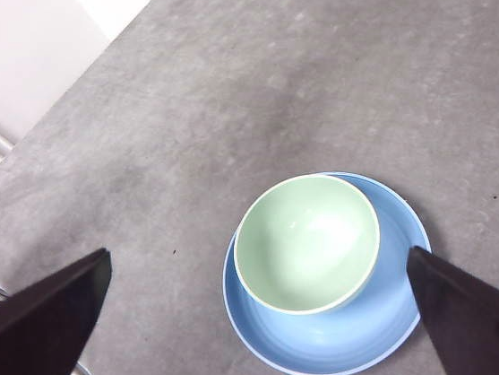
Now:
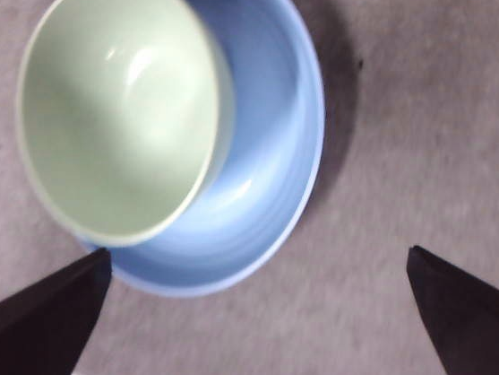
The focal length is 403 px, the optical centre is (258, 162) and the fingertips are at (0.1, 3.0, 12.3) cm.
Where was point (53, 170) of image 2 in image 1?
[243, 264]
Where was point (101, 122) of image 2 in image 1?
[271, 251]
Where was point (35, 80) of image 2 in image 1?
[254, 213]
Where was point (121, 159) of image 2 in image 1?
[276, 276]
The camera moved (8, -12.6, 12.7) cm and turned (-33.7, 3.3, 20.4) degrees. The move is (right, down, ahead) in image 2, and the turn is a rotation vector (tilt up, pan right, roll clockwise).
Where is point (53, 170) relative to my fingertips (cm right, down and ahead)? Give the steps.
Match in image 1: (243, 264)
Lens distortion: small
Without the rotation = (243, 264) rotated by (33.7, -3.3, -20.4) degrees = (213, 28)
Shift in x = 213 - 53 = 160 px
Pixels from centre = 213 - 258 = -45 px
Depth = (focal length × move right - pixels from centre × move ahead) / shift = (403 × 8 - (-45) × 12.7) / 160 = (3224 - (-571.5)) / 160 = 3795.5 / 160 = 23.7 cm
Right of the camera = (x - centre x) × depth / focal length = (53 - 258) × 23.7 / 403 = -12.1 cm
Down from the camera = (y - centre y) × depth / focal length = (170 - 162) × 23.7 / 403 = 0.5 cm
From the fingertips = (right, down, depth) - fingertips = (-12.1, 0.5, 23.7) - (0.1, 3.0, 12.3) = (-12.2, -2.5, 11.4) cm
Between the fingers? no
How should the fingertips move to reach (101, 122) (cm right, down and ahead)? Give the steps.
Match in image 1: (271, 251)
Lens distortion: small
Without the rotation = (271, 251) rotated by (33.7, -3.3, -20.4) degrees = (235, 4)
Shift in x = 235 - 101 = 134 px
Pixels from centre = 235 - 258 = -23 px
Depth = (focal length × move right - pixels from centre × move ahead) / shift = (403 × 8 - (-23) × 12.7) / 134 = (3224 - (-292.1)) / 134 = 3516.1 / 134 = 26.2 cm
Right of the camera = (x - centre x) × depth / focal length = (101 - 258) × 26.2 / 403 = -10.2 cm
Down from the camera = (y - centre y) × depth / focal length = (122 - 162) × 26.2 / 403 = -2.6 cm
From the fingertips = (right, down, depth) - fingertips = (-10.2, -2.6, 26.2) - (0.1, 3.0, 12.3) = (-10.3, -5.6, 13.9) cm
Between the fingers? no
